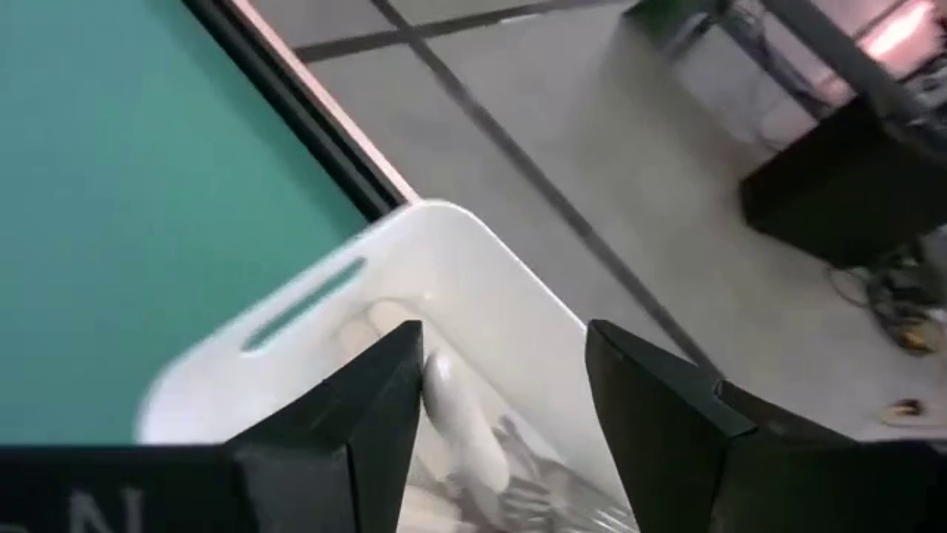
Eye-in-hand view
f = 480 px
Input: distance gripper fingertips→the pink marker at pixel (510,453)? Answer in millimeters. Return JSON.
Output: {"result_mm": null}
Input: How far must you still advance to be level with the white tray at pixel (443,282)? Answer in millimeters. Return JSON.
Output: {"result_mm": 112}
